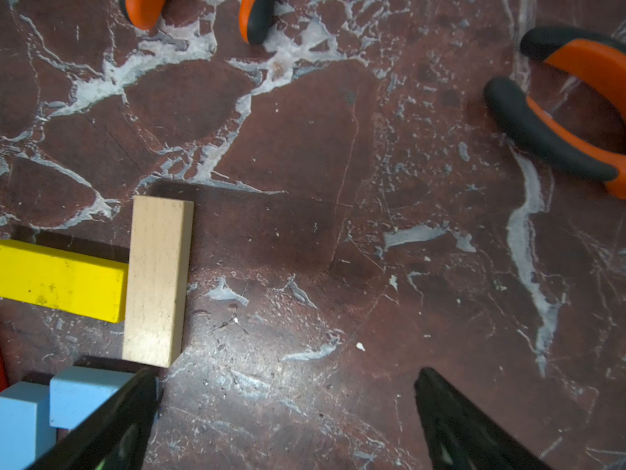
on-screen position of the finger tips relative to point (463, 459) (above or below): Above.
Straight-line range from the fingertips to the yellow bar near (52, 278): 152 millimeters.
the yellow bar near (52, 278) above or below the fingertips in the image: Above.
